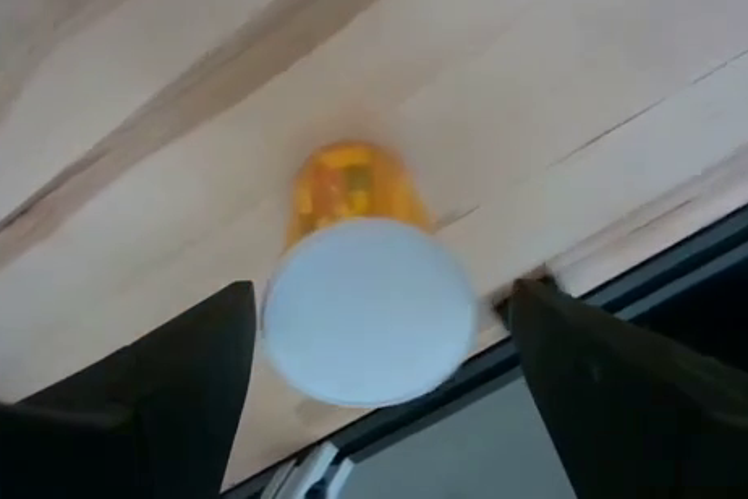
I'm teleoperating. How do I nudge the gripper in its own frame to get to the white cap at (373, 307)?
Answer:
left by 3 mm, down by 1 mm, forward by 1 mm
